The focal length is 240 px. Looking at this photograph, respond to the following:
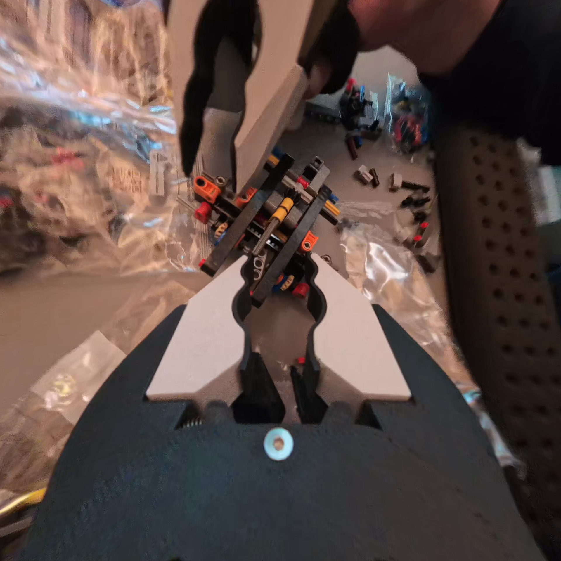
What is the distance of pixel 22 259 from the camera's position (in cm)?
13.7

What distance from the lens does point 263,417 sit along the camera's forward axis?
0.474 ft

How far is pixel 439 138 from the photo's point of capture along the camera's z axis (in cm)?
23.4

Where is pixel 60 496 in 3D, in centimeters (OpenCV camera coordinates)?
(-4.2, 4.2, 4.5)

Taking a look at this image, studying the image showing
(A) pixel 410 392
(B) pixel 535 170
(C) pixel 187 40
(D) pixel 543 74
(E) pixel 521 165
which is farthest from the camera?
(B) pixel 535 170

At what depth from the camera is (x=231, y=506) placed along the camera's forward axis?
4.1 centimetres

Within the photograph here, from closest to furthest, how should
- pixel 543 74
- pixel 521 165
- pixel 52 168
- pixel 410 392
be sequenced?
pixel 410 392 < pixel 52 168 < pixel 543 74 < pixel 521 165

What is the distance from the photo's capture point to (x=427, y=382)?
2.56 inches

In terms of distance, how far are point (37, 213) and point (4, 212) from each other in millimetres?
14

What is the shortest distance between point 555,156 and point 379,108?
0.625 feet

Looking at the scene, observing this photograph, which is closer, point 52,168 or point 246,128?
point 246,128

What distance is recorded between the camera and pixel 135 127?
168 millimetres

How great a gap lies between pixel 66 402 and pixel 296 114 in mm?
210

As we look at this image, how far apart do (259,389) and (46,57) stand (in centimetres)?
25.7

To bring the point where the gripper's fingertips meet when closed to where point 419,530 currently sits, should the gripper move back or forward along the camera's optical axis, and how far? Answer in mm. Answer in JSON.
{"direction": "back", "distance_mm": 113}

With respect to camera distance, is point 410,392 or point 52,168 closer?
point 410,392

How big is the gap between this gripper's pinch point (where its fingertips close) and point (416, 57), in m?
0.216

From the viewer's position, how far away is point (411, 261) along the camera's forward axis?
0.191 metres

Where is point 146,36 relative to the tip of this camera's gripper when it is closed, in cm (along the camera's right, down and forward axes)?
(-9.8, -16.3, 2.0)

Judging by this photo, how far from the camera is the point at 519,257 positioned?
0.207 metres

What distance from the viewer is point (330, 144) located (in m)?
0.214

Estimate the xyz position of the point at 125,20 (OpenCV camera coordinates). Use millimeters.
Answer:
(-111, -186, 168)

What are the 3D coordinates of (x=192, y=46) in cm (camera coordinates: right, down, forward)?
(-4.3, -11.4, 11.5)

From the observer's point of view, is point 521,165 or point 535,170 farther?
point 535,170

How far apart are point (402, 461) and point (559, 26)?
1.009 feet

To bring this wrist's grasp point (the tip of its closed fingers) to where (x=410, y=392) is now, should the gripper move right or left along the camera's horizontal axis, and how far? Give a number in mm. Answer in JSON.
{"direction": "right", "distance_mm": 34}

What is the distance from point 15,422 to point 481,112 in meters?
0.416
